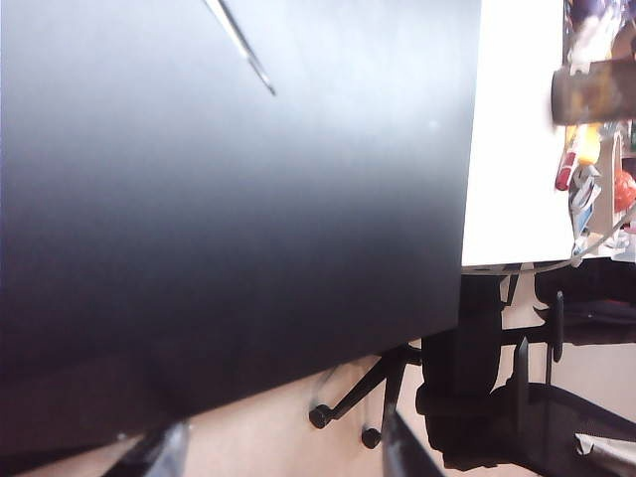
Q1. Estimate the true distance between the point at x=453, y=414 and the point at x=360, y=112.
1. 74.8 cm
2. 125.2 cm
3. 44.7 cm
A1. 2

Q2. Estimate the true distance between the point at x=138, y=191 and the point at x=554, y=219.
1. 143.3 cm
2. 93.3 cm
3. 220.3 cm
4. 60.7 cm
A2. 4

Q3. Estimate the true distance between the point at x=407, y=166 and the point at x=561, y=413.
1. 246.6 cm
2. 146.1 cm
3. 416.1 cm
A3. 2

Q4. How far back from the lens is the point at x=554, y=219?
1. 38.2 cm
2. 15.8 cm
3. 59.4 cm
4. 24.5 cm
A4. 3

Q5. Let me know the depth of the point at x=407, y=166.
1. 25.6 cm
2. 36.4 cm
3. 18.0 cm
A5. 3

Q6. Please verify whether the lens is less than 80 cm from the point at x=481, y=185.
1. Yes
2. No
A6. 1

